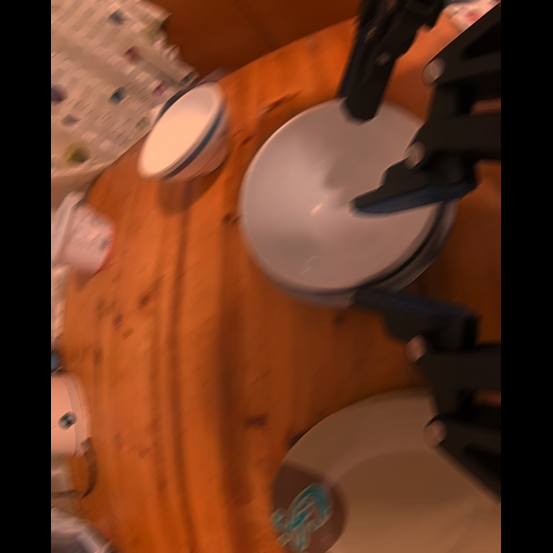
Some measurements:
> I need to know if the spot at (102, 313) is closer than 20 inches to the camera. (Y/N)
Y.
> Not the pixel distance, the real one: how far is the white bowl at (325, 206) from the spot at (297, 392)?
About 4.9 inches, straight-line.
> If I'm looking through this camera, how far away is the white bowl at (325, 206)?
I'd say 6.8 inches.
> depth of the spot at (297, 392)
Looks like 7.1 inches.
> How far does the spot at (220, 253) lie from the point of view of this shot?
Its depth is about 9.8 inches.
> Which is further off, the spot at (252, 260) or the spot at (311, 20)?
The spot at (311, 20).
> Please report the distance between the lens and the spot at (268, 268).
About 5.5 inches from the camera.
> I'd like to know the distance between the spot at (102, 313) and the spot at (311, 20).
Just about 40.9 inches.
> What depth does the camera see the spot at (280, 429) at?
Depth: 7.1 inches.
